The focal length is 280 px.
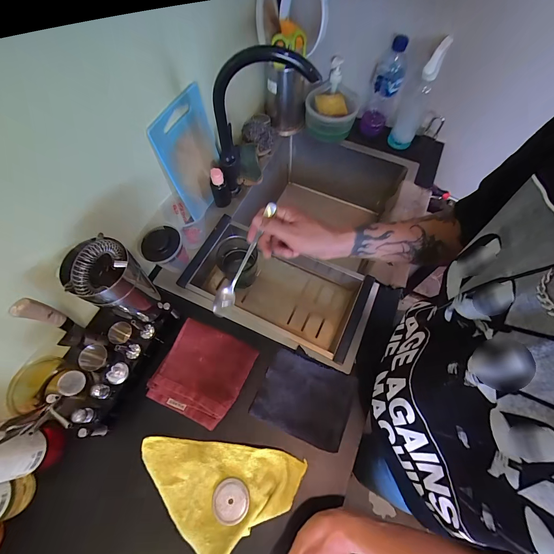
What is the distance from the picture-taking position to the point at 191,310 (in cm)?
59.6

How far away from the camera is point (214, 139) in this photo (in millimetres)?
597

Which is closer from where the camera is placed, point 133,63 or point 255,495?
point 255,495

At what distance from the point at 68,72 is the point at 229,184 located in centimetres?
36.9

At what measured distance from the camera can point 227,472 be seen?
0.459 meters

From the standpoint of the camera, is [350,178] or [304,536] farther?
[350,178]

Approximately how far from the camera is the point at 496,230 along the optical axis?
26.9cm

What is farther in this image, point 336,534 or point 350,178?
point 350,178

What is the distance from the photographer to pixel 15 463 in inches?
15.55

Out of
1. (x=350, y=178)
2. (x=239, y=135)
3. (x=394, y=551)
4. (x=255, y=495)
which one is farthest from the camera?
(x=350, y=178)

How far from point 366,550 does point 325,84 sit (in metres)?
0.957

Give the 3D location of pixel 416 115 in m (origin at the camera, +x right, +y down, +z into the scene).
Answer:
(0.371, -0.430, 0.755)

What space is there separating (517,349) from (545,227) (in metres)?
0.096

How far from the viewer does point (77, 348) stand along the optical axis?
0.476 m

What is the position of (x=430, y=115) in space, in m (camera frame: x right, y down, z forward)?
(0.411, -0.433, 0.757)

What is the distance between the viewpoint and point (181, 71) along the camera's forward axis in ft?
1.668

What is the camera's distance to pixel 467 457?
267mm

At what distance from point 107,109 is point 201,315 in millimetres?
505

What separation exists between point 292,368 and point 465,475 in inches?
11.98

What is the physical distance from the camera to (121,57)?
48.6 centimetres

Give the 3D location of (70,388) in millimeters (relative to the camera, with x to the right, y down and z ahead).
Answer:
(-225, 122, 309)

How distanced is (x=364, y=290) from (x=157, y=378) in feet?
1.472

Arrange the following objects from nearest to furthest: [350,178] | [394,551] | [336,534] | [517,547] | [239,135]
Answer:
[517,547] < [394,551] < [336,534] < [239,135] < [350,178]
